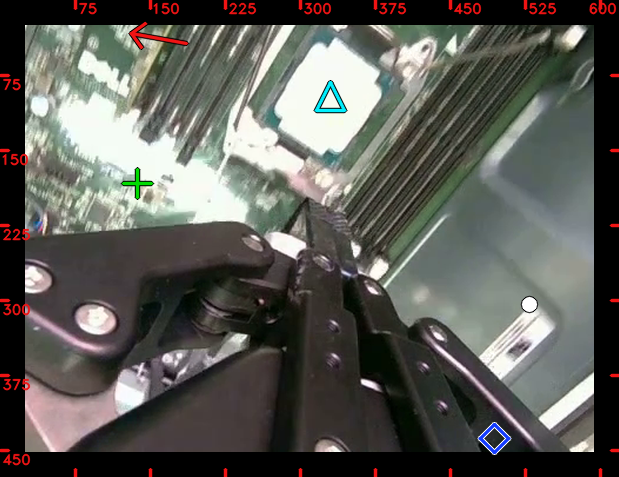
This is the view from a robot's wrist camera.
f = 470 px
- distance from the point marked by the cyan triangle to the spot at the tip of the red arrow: 10.2 cm
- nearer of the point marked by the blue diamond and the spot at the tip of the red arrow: The point marked by the blue diamond
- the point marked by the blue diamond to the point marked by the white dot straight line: 9.8 cm
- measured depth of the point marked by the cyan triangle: 23.9 cm
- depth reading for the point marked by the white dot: 18.9 cm
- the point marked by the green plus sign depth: 25.6 cm
